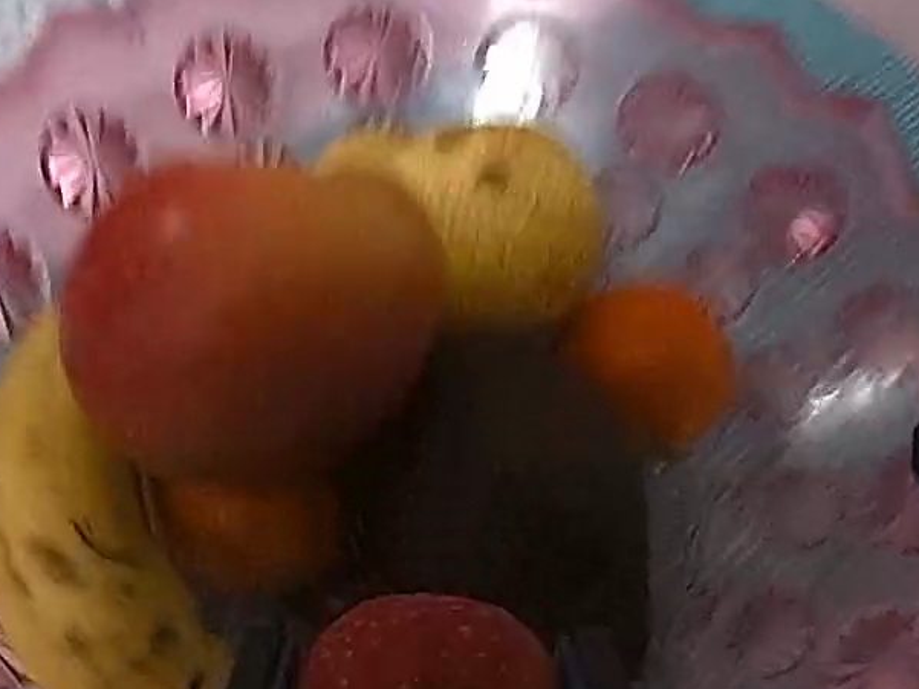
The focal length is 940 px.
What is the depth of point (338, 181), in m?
0.16
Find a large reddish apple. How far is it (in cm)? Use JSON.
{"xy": [251, 320], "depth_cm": 14.3}
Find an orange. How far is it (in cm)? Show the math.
Pixel: (652, 342)
Opposite edges: (603, 290), (716, 425)
Apparent size = sqrt((716 - 603)^2 + (425 - 290)^2) = 176 px
Real size ≈ 4.0 cm
Distance from the camera = focal length * real size / apparent size = 940 * 4.0 / 176 = 21.4 cm
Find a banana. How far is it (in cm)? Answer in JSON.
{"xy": [75, 564], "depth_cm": 15.5}
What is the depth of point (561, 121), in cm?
25.4
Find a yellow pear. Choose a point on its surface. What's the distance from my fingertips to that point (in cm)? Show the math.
Where the fingertips would meet: pixel (409, 666), depth ≈ 13.1 cm
Yellow pear: pixel (511, 220), depth ≈ 18.7 cm
Forward = object depth - fingertip depth = 18.7 - 13.1 = 5.6 cm
Right of the fingertips ≈ 2.0 cm
Down from the fingertips ≈ -7.5 cm
Distance = sqrt(forward^2 + right^2 + down^2) = sqrt(5.6^2 + 2.0^2 + (-7.5)^2) = 9.6 cm
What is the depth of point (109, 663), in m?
0.15
